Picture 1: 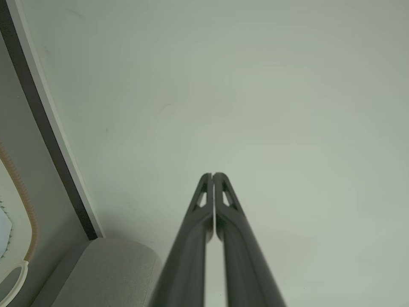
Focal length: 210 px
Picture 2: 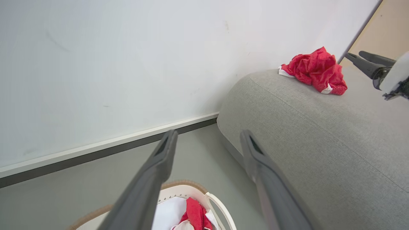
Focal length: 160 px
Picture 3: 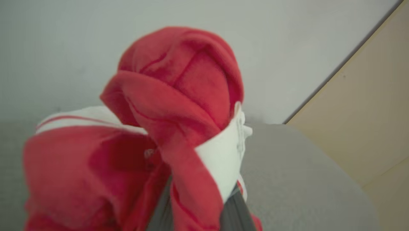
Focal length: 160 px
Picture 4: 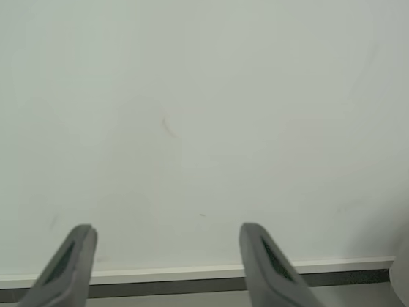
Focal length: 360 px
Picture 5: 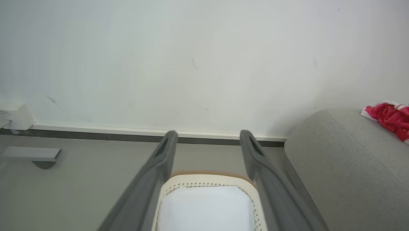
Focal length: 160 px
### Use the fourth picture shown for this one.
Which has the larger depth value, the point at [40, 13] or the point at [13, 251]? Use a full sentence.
Between the point at [40, 13] and the point at [13, 251], the more distant from the lens is the point at [13, 251].

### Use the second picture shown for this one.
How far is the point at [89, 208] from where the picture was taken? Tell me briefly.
The depth of the point at [89, 208] is 41.0cm.

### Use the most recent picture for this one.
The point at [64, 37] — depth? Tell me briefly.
The point at [64, 37] lies at roughly 41.8cm from the camera.

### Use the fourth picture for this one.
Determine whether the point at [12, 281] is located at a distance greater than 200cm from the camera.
No

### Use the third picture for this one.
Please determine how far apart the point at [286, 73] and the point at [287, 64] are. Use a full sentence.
Going straight from the point at [286, 73] to the point at [287, 64] covers 4.2cm.

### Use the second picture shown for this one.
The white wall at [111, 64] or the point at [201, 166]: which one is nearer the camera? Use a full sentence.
Of the white wall at [111, 64] and the point at [201, 166], the one in front from the camera's view is the white wall at [111, 64].

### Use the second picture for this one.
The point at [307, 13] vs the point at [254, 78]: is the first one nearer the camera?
No

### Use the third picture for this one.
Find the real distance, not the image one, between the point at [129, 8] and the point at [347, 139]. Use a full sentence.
The point at [129, 8] and the point at [347, 139] sit about 96.6cm from each other.

